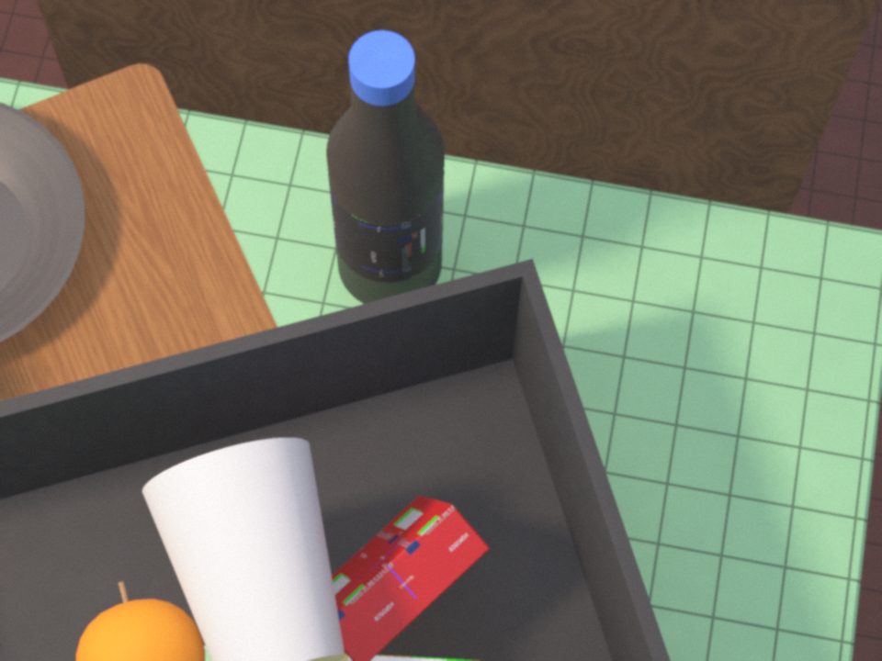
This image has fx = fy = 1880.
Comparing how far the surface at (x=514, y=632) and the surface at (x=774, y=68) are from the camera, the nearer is the surface at (x=514, y=632).
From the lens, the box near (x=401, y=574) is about 92.7cm away.
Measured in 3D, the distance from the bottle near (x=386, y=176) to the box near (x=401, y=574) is 19.6cm.
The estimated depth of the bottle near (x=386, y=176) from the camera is 92.5cm.
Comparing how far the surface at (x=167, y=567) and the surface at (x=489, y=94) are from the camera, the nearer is the surface at (x=167, y=567).
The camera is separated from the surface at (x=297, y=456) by 89.6cm.
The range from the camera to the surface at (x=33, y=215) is 108.0cm.
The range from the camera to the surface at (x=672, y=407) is 104.8cm.
